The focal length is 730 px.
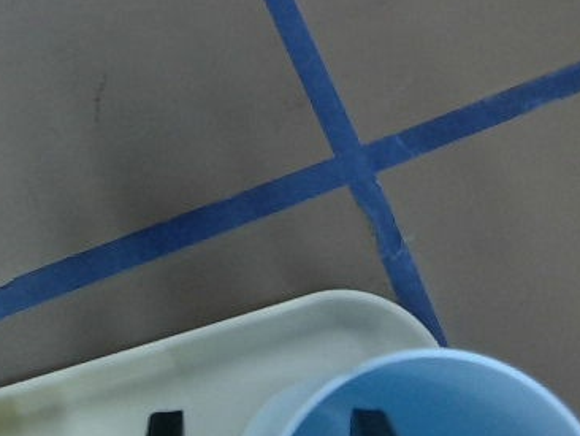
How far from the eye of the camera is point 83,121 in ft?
0.749

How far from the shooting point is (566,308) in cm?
25.7

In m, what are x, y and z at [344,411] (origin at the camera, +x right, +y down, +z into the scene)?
(0.016, 0.059, 0.228)

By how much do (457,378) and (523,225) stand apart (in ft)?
0.280

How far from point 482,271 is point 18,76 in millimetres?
164

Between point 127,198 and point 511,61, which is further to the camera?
point 511,61

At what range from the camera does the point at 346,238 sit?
9.57 inches

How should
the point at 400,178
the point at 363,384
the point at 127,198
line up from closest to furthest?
the point at 363,384 → the point at 127,198 → the point at 400,178

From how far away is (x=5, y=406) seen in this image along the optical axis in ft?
0.679

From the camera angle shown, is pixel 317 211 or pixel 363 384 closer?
pixel 363 384

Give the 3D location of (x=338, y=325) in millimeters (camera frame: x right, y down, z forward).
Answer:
(15, 33, 233)

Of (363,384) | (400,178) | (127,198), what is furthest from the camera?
(400,178)

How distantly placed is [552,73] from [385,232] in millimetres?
86

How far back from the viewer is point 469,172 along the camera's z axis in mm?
257

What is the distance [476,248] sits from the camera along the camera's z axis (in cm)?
25.3

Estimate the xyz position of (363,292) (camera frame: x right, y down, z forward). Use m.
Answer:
(0.022, 0.023, 0.231)

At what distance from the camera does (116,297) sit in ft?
0.731

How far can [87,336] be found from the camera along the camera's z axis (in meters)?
0.219

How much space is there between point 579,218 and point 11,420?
19.6 centimetres

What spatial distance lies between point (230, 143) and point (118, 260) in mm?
53

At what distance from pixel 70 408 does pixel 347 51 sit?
0.147 metres

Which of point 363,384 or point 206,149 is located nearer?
point 363,384

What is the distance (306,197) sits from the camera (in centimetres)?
24.2
